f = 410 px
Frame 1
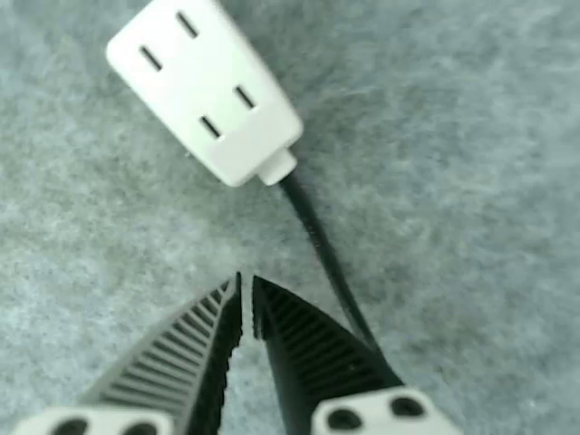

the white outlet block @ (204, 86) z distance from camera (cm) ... 10.0
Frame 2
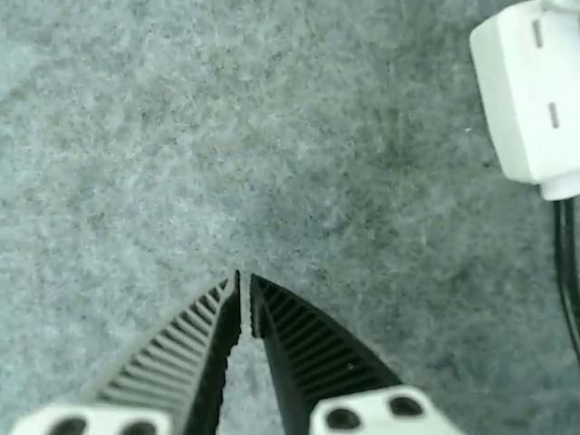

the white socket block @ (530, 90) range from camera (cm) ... 10.2
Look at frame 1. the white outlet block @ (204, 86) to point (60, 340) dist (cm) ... 9.7
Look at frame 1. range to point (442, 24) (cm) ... 10.8
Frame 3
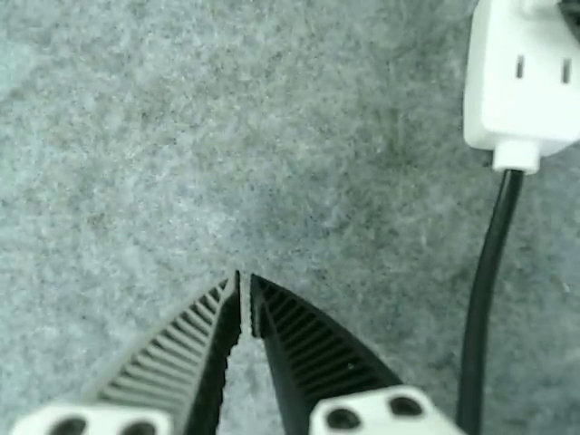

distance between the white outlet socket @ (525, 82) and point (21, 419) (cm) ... 17.3
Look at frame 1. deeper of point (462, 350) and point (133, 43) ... point (462, 350)
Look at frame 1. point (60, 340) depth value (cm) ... 13.6
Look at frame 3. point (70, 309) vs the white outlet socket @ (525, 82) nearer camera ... white outlet socket @ (525, 82)
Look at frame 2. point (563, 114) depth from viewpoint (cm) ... 10.2
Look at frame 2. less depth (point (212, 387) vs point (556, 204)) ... point (212, 387)
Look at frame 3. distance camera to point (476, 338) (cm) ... 10.6
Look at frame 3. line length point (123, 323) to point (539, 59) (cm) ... 13.4
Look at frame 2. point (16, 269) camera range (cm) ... 12.9
